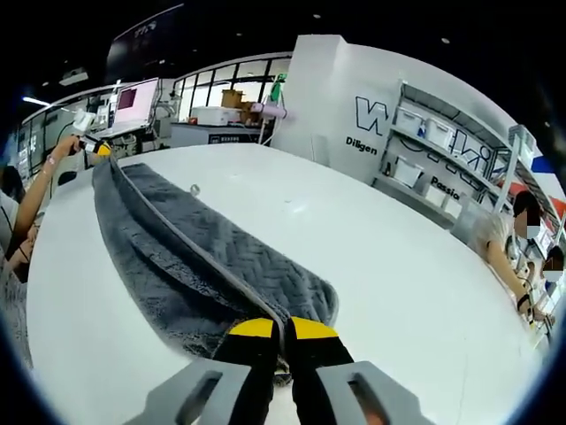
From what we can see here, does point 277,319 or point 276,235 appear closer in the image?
point 277,319

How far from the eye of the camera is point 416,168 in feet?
5.162

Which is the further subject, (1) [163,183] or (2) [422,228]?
(2) [422,228]

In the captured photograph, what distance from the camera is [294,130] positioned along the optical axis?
2505mm

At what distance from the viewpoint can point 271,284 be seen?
0.219 meters

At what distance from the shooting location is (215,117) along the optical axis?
1884 mm

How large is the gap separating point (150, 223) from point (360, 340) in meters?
0.314

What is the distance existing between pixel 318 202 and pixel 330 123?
7.687 feet

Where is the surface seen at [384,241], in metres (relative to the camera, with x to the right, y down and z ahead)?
(0.240, 0.034, 0.399)

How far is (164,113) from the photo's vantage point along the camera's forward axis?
3311mm

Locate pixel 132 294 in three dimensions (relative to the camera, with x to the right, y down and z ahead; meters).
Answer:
(-0.169, 0.075, 0.147)

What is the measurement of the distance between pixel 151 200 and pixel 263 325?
0.356 metres

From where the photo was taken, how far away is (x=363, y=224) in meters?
0.450

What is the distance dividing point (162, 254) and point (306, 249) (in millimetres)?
220

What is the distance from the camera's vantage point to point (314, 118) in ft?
7.629

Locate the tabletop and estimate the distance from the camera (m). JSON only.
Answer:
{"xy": [381, 266], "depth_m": 0.314}

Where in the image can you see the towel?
(204,257)

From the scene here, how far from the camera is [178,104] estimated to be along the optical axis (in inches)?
131.28

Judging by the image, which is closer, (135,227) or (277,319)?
(277,319)
